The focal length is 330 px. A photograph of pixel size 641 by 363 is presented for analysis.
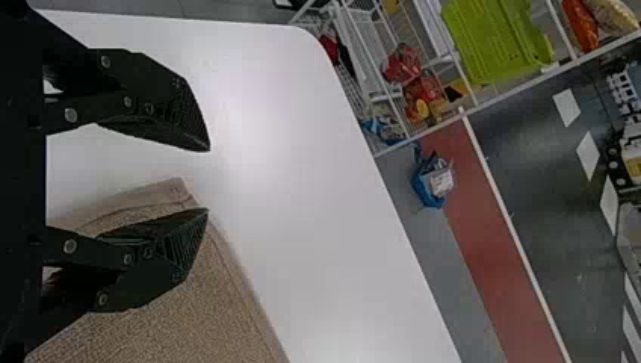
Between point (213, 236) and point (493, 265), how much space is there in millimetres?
2421

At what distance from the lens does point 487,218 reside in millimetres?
2373

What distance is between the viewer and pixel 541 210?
10.624ft

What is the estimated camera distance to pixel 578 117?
6.188 metres

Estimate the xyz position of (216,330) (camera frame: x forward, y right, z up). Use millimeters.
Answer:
(216, -69, -100)

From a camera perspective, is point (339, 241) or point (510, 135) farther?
point (510, 135)

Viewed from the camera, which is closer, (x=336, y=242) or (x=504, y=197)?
(x=336, y=242)

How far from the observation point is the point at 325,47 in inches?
56.31

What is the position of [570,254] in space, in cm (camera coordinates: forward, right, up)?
(345.4, 266.6, -79.7)

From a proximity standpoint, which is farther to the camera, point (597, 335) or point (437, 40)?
point (597, 335)

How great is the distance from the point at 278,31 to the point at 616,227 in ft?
23.554

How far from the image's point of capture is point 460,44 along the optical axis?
3.497 ft

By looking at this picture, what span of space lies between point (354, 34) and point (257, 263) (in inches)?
62.20

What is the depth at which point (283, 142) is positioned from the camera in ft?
0.964

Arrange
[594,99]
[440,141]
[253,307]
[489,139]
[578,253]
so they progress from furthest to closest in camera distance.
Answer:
[594,99]
[578,253]
[489,139]
[440,141]
[253,307]

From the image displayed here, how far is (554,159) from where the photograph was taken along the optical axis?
13.686 feet

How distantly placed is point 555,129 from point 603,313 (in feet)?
8.206

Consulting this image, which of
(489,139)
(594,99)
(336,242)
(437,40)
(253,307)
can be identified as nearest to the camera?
(253,307)

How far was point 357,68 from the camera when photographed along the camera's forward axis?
5.164 feet

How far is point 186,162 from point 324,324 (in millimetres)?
169

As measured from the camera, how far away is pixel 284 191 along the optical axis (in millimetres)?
282

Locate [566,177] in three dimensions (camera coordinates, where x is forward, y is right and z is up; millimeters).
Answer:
(4322, 3273, 32)

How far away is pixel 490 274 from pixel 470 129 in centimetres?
114.9
